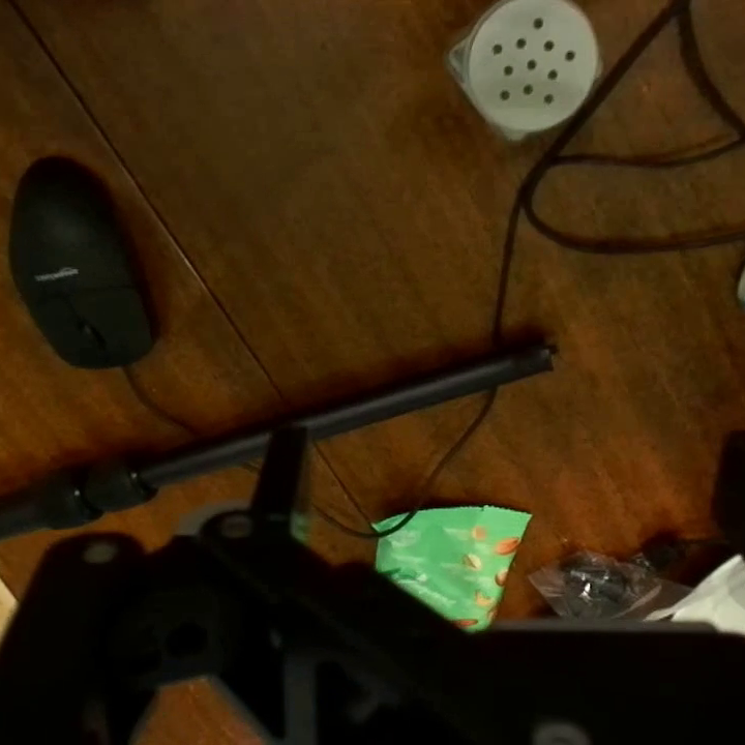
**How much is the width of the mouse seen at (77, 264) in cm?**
about 6.1cm

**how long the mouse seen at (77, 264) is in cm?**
about 10.5cm

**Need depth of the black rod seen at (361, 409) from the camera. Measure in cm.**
about 38.3cm

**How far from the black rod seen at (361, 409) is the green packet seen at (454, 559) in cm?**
about 11.0cm

